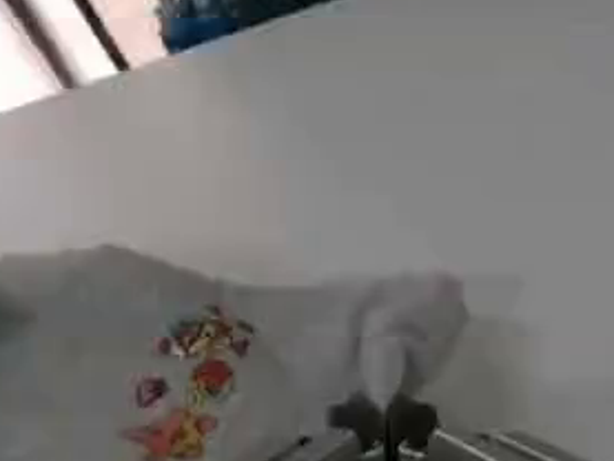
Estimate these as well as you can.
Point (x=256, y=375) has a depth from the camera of 26 cm.
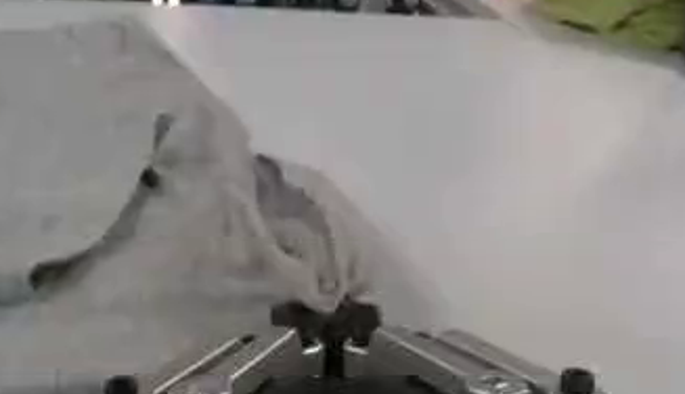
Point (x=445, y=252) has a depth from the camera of 37 cm.
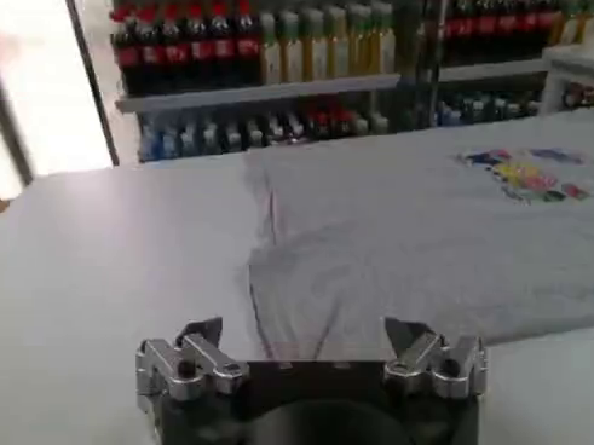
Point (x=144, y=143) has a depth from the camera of 132 cm.
